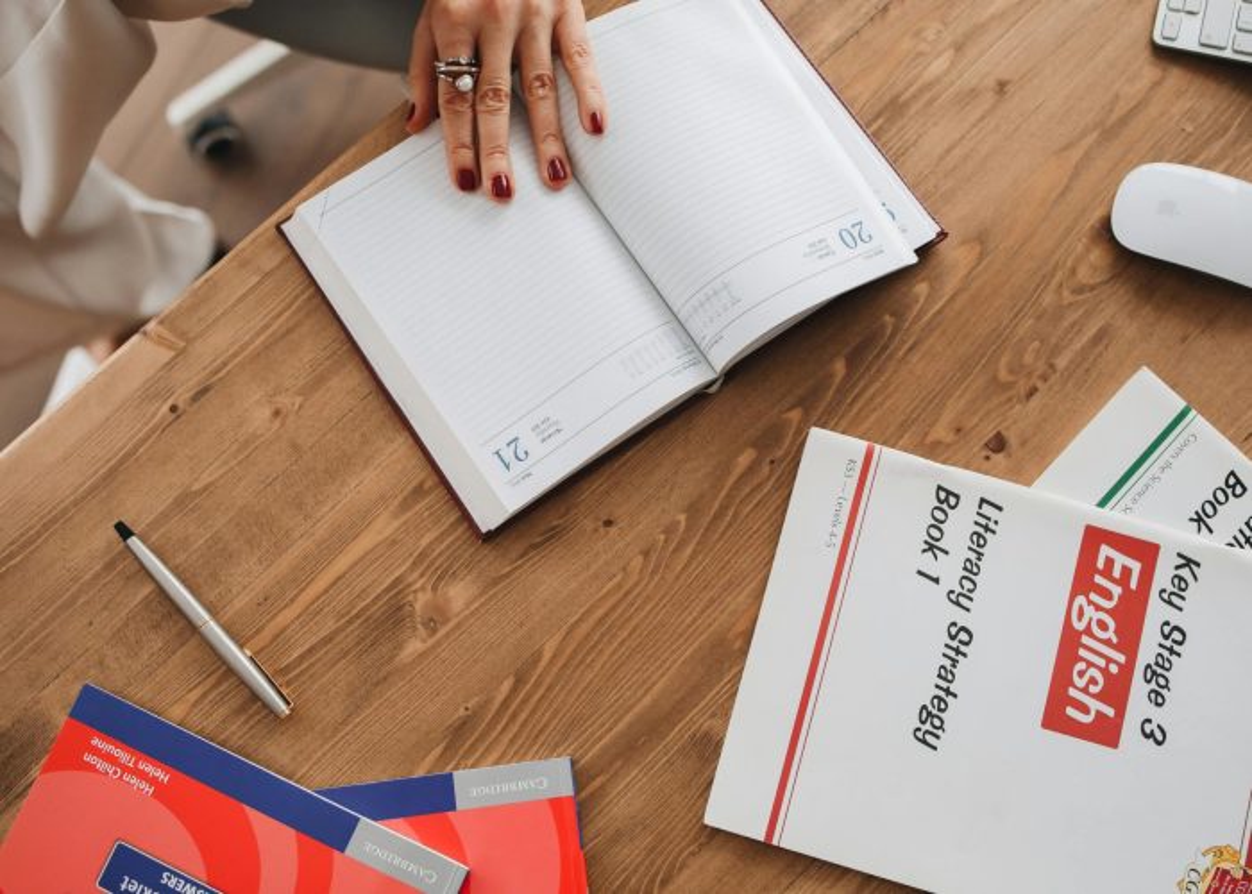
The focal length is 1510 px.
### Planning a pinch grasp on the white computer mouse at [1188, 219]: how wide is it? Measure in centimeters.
5.3 cm

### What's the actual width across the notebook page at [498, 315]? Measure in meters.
0.152 m

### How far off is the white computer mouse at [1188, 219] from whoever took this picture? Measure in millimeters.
819 mm

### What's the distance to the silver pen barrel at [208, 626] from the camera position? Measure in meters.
0.798 m

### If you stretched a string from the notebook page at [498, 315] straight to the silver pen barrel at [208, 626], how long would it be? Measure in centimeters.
22.5 cm

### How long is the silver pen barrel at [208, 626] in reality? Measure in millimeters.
135 mm

